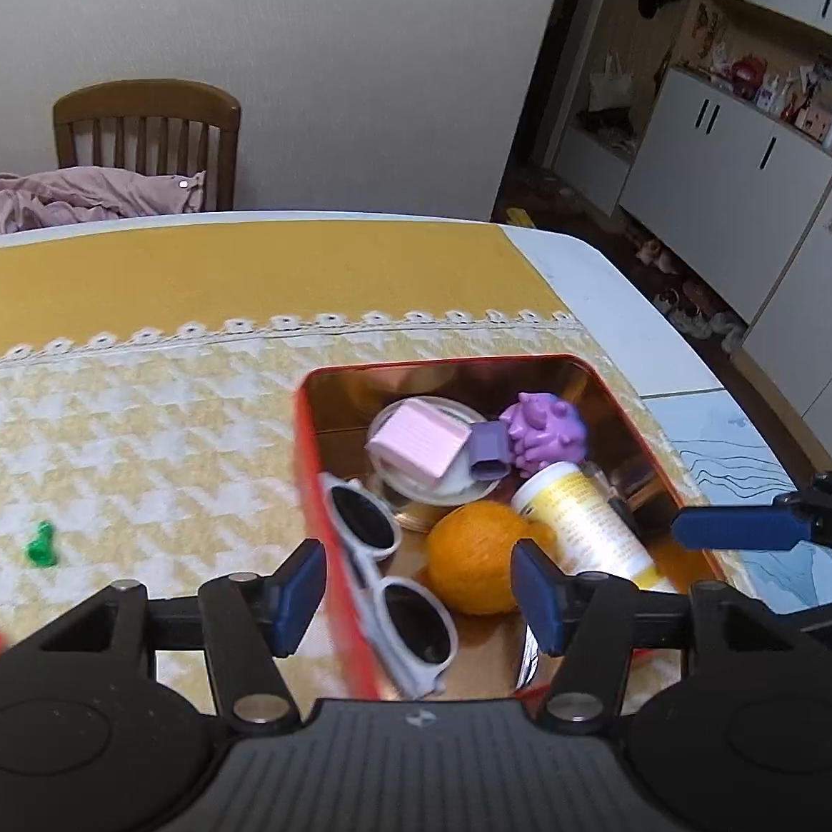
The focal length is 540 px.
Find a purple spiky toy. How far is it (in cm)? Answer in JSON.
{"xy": [545, 428], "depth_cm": 29.5}
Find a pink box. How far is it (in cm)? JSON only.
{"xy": [422, 438], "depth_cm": 28.8}
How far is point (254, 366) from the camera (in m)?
0.356
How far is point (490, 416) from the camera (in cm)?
34.7
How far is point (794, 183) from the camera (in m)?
1.500
